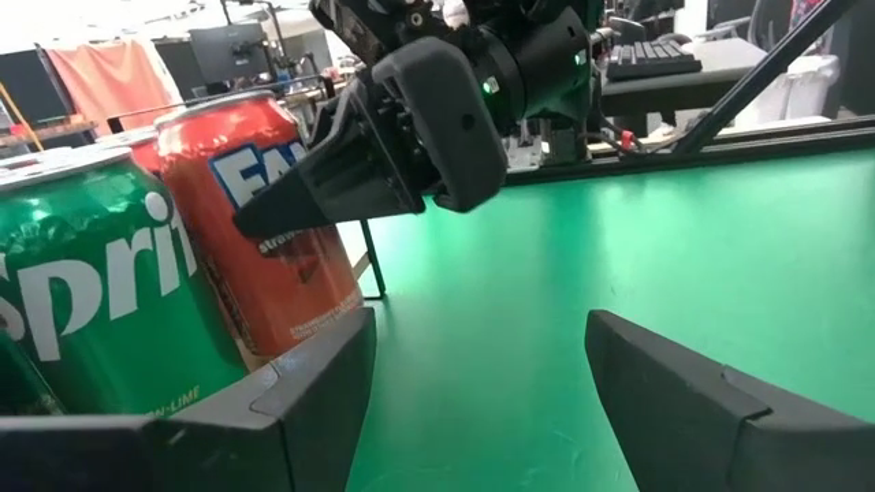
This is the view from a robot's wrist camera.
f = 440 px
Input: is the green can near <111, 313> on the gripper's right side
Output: No.
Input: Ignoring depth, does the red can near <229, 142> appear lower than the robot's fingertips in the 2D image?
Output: No.
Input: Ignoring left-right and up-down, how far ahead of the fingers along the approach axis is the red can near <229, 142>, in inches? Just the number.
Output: 4
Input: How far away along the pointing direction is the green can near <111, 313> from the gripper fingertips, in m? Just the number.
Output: 0.03
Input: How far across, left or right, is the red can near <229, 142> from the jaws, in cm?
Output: left 10
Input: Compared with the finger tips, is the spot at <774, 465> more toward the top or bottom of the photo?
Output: Bottom.
